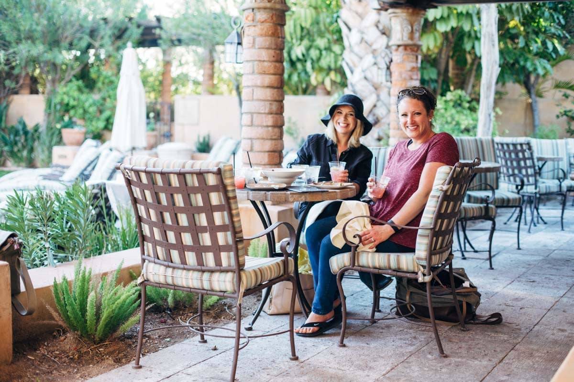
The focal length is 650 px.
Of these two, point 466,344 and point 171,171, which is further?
point 466,344

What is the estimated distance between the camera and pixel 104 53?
1795 centimetres

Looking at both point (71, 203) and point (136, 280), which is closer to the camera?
point (136, 280)

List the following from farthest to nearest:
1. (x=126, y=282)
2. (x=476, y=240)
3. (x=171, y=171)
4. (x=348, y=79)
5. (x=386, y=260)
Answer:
1. (x=348, y=79)
2. (x=476, y=240)
3. (x=126, y=282)
4. (x=386, y=260)
5. (x=171, y=171)

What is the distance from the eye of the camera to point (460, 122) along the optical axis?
12.8m

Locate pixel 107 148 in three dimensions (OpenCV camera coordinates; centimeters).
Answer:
(-333, -80, 1207)

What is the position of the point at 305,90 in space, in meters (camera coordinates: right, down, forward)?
(0.47, -2.54, 16.45)

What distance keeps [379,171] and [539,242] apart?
1962 millimetres

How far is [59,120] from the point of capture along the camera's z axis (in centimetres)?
1730

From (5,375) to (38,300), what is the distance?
54 centimetres

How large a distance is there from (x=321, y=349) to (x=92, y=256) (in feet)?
6.08

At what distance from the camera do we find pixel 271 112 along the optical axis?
213 inches

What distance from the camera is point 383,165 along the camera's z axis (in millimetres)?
6879

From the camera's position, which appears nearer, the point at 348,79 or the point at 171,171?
the point at 171,171

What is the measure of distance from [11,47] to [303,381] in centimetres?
1598

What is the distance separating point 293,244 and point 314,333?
728 millimetres

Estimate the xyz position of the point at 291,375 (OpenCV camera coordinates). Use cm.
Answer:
(2, 92, 322)

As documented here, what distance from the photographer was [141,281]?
3.31m

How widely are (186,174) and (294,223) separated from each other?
98.1 inches

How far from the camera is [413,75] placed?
8.16 m

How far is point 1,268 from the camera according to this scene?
3.26 m

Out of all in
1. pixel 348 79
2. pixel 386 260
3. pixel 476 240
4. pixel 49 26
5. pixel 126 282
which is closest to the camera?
pixel 386 260

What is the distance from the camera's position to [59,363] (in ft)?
11.1
